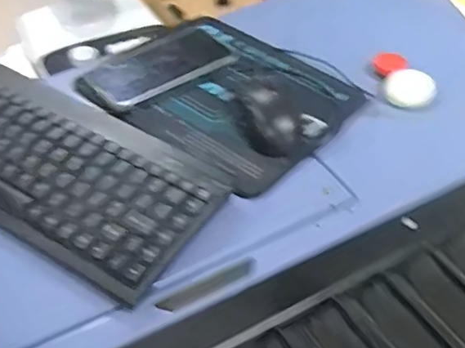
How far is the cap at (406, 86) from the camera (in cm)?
63.2
